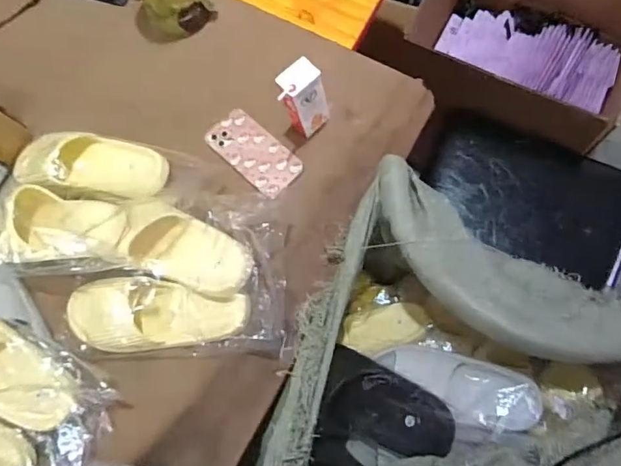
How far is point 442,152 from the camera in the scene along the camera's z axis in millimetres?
950

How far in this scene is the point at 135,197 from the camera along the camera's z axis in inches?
28.87

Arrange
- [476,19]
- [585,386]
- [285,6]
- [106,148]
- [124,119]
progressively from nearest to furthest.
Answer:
1. [585,386]
2. [106,148]
3. [285,6]
4. [124,119]
5. [476,19]

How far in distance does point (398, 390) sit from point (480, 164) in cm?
52.4

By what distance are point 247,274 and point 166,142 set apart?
514mm

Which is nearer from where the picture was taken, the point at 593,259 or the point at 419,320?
the point at 419,320

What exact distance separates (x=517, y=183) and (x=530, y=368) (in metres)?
0.379

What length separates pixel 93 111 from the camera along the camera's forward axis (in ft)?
3.218

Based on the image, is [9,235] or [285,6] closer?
[9,235]

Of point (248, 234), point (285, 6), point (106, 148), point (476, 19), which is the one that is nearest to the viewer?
point (248, 234)

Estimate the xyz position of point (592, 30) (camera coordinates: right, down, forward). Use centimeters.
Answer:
(65.6, -47.2, 102.9)

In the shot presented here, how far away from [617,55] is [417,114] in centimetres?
60.8

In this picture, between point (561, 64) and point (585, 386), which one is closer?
point (585, 386)

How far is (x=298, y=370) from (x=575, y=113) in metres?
0.703

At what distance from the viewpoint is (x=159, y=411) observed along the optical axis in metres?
0.706

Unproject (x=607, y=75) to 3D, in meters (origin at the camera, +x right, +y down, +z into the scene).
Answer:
(0.670, -0.356, 0.991)

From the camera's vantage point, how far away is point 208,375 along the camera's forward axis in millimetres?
734

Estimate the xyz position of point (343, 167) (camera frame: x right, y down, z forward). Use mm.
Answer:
(58, -109, 782)

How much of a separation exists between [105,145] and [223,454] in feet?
1.632

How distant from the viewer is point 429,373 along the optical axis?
648mm

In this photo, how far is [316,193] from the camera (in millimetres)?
773

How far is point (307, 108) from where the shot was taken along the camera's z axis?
0.711 metres

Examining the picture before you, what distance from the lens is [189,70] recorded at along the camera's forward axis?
3.344 feet
